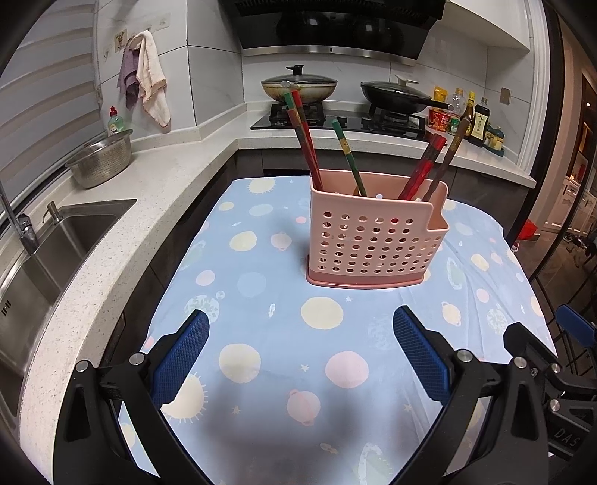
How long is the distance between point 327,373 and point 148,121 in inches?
36.00

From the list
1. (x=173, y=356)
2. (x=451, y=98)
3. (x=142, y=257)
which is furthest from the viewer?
(x=451, y=98)

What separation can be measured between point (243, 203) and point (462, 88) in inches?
55.31

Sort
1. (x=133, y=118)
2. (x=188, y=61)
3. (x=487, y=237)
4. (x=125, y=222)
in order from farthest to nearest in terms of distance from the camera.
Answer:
(x=133, y=118) → (x=188, y=61) → (x=487, y=237) → (x=125, y=222)

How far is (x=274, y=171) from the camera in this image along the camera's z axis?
0.76m

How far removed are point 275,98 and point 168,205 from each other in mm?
681

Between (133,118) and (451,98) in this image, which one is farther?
(451,98)

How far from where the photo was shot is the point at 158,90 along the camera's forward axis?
0.53 m

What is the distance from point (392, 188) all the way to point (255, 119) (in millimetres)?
815

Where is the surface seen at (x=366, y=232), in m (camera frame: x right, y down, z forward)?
(0.076, -0.011, 0.250)

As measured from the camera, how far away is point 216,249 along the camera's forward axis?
365 mm

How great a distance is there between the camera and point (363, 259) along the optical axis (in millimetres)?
279

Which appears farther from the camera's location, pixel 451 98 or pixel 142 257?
pixel 451 98

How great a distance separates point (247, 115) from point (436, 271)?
1.03m

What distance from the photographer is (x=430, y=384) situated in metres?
0.06

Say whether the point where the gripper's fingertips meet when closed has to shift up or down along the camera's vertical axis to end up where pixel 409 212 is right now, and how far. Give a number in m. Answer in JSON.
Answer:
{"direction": "up", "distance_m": 0.067}

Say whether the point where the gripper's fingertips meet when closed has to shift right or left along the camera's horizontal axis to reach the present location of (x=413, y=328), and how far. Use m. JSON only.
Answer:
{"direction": "right", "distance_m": 0.048}

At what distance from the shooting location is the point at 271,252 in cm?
36.2

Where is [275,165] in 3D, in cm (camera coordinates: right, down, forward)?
(-8.0, -25.8, 74.3)

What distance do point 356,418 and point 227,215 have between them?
0.40 meters

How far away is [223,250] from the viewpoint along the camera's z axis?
36.2 cm

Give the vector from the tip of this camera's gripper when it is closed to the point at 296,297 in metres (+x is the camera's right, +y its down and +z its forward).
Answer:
(-0.004, 0.039, 0.171)

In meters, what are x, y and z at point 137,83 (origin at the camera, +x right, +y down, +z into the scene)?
(-0.537, -0.527, 0.479)

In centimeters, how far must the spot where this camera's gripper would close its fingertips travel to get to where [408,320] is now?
6.4

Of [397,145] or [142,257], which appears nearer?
[142,257]

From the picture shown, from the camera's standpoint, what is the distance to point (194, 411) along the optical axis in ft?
0.59

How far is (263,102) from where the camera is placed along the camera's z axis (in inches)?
42.45
